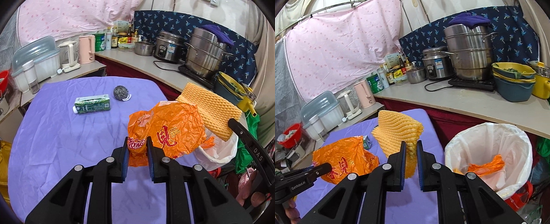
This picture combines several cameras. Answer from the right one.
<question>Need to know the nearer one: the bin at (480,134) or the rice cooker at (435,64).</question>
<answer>The bin</answer>
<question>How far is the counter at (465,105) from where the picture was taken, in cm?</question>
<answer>43.0cm</answer>
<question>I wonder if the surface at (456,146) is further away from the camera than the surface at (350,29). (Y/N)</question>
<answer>N</answer>
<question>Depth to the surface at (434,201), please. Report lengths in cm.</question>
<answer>19.3cm</answer>
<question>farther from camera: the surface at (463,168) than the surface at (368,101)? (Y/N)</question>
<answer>N</answer>
